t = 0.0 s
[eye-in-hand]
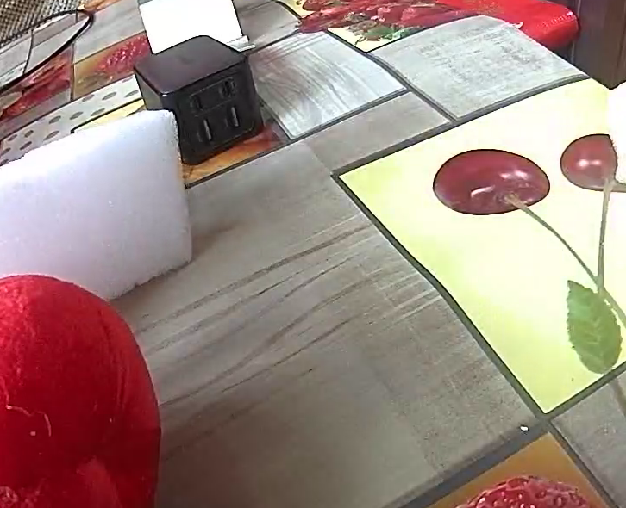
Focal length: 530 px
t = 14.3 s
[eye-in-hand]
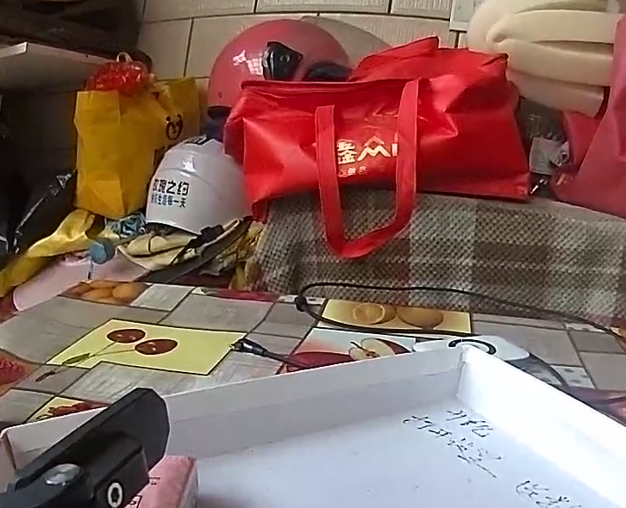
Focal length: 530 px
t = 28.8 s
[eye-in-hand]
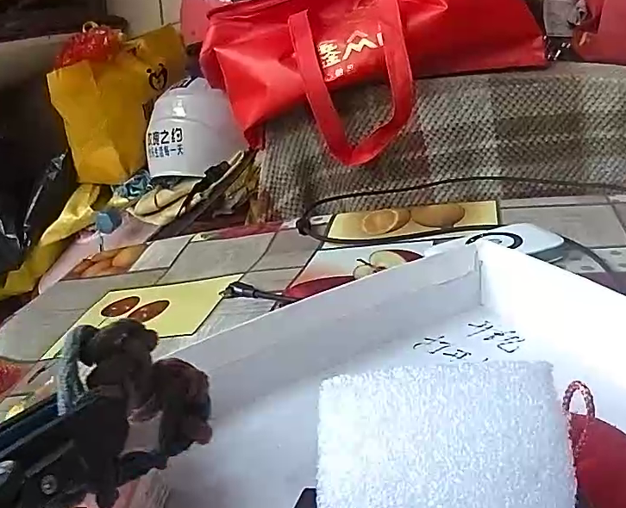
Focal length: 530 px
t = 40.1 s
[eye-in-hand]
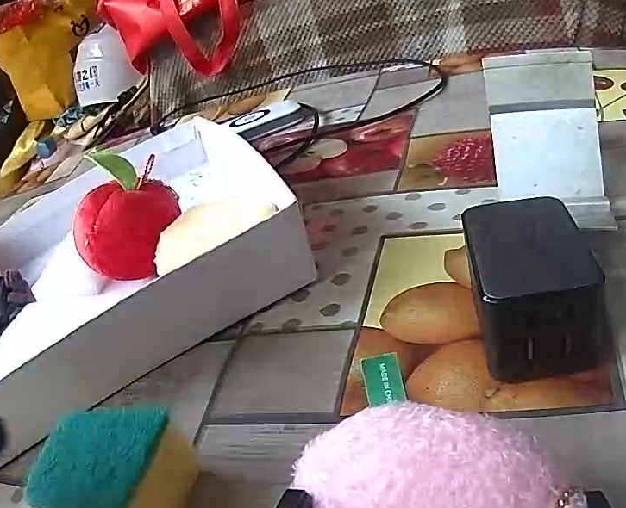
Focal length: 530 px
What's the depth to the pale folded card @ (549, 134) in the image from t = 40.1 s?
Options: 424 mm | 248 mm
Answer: 248 mm
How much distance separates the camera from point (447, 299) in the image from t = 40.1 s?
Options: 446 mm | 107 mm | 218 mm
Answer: 218 mm
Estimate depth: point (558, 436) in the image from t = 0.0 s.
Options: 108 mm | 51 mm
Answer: 108 mm
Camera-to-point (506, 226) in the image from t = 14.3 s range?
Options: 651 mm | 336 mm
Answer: 651 mm
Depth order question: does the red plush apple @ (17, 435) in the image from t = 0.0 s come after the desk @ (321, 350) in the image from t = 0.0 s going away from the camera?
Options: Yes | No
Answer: No
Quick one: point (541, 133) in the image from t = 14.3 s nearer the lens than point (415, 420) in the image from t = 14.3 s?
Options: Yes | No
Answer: No
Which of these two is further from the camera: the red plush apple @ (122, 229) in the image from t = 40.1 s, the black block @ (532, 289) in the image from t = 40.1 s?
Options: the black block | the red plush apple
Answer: the red plush apple
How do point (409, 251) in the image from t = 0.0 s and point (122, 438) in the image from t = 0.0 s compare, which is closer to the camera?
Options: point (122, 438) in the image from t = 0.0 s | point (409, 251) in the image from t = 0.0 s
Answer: point (122, 438) in the image from t = 0.0 s
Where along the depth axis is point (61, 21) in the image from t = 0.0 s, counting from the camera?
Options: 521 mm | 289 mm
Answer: 521 mm
